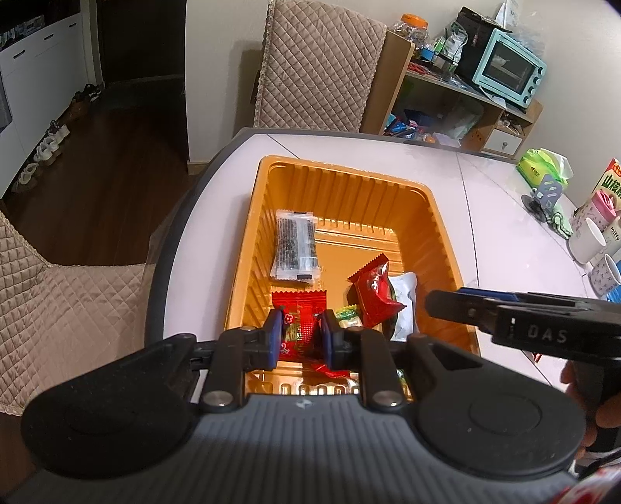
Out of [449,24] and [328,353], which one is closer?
[328,353]

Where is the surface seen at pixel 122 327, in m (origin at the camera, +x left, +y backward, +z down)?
(0.393, -0.526, 0.180)

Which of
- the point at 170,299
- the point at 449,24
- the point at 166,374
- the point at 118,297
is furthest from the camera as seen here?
the point at 449,24

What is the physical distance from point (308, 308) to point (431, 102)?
5.106ft

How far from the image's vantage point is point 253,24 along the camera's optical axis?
91.1 centimetres

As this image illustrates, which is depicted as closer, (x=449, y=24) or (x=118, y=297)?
(x=118, y=297)

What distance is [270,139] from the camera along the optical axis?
0.467m

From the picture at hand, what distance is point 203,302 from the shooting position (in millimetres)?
274

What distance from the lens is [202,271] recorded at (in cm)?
29.6

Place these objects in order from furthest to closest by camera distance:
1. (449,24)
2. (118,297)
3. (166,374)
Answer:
(449,24)
(118,297)
(166,374)

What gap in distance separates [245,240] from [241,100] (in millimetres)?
1199

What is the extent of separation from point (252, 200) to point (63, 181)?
5.774 feet

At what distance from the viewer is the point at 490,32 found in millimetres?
753

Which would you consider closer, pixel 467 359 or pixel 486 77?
pixel 467 359

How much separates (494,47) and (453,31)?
217mm

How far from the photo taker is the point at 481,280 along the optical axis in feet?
1.177

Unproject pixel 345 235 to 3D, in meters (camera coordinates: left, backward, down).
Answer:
(-0.053, -0.359, -0.012)

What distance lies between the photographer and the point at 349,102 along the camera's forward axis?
103.5 centimetres

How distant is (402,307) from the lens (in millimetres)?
259

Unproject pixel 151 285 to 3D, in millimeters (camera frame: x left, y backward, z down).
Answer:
(159, -273, 42)

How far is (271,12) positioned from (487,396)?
3.515 ft

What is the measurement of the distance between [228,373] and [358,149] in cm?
49.0

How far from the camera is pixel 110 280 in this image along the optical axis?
1.924 ft
